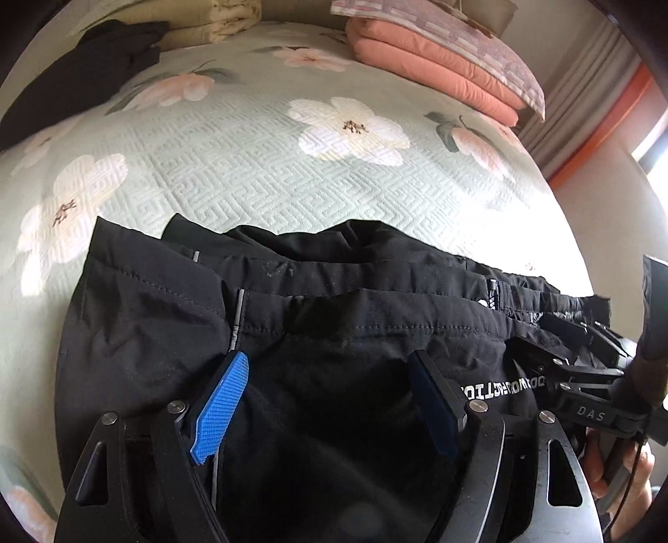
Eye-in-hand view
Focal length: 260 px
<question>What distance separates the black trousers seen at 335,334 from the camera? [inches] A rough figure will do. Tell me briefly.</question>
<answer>The depth of the black trousers seen at 335,334 is 5 inches.</answer>
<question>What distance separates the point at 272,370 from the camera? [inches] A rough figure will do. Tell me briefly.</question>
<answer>The depth of the point at 272,370 is 5 inches.</answer>
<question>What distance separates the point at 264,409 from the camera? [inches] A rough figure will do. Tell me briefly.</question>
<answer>The depth of the point at 264,409 is 4 inches.</answer>
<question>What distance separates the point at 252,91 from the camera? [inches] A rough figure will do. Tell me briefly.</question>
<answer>The depth of the point at 252,91 is 12 inches.</answer>
